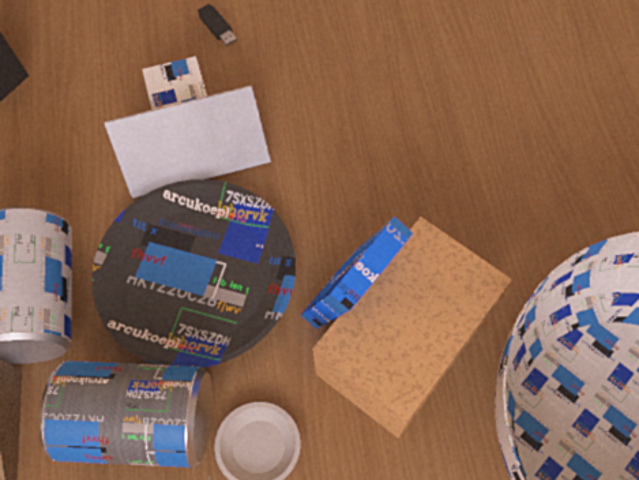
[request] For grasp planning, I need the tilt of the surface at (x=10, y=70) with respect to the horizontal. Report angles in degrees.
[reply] 90 degrees
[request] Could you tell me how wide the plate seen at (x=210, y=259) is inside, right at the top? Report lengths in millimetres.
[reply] 162 mm
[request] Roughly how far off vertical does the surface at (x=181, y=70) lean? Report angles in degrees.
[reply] 90 degrees
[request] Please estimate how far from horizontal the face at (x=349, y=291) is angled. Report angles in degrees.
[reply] 16 degrees
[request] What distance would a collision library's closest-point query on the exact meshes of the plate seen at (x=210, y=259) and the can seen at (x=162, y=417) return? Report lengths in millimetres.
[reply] 10 mm
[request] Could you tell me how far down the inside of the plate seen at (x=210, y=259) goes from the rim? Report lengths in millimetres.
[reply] 11 mm
